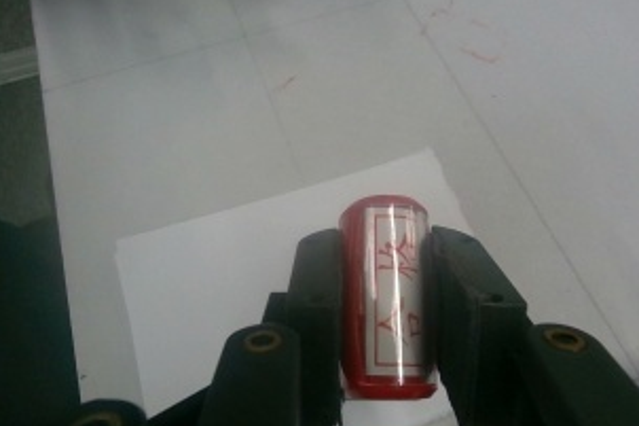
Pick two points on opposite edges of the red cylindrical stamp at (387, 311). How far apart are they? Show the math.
Real span ~ 4.1 cm
Edges: (386, 195), (389, 397)
Span in the image = sqrt((389 - 386)**2 + (397 - 195)**2) = 202 px
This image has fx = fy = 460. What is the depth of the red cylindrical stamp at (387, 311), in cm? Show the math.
Depth = focal length * real span / span in the image = 460 * 4.1 / 202 = 9.3 cm
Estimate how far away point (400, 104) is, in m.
0.226
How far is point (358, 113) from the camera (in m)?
0.224
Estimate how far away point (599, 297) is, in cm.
18.5
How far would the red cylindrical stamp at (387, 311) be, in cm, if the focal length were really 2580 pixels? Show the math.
Depth = focal length * real span / span in the image = 2580 * 4.1 / 202 = 52.4 cm
